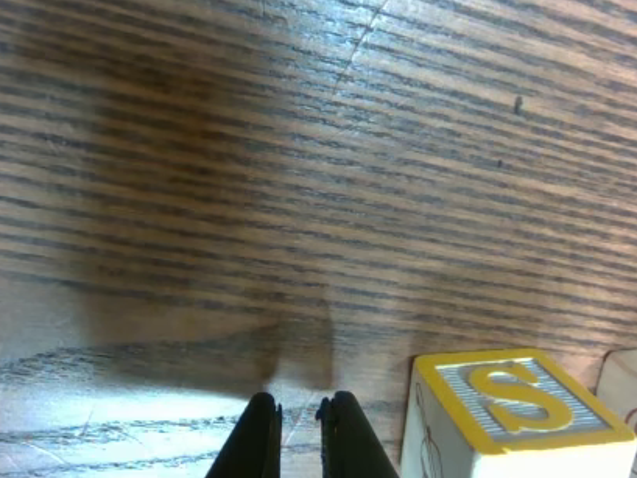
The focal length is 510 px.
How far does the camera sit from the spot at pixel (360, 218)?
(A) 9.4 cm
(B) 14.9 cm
A
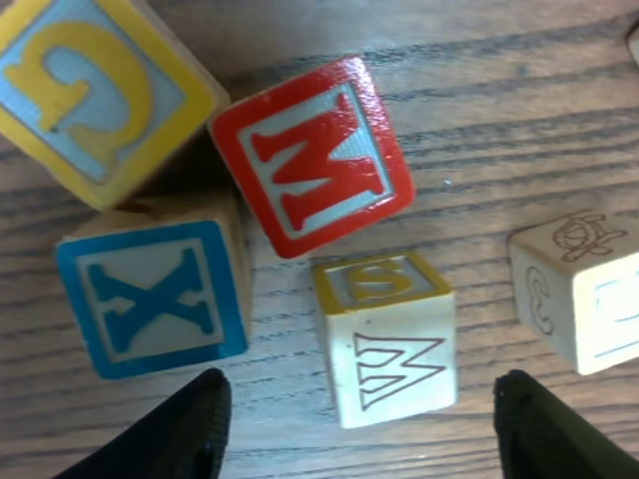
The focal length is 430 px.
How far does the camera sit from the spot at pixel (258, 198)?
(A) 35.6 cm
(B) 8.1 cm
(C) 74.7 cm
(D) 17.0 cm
B
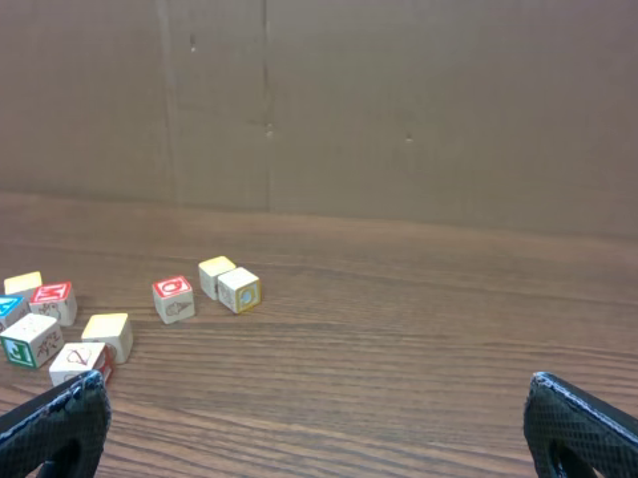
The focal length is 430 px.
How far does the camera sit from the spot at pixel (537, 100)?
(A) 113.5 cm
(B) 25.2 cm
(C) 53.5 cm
C
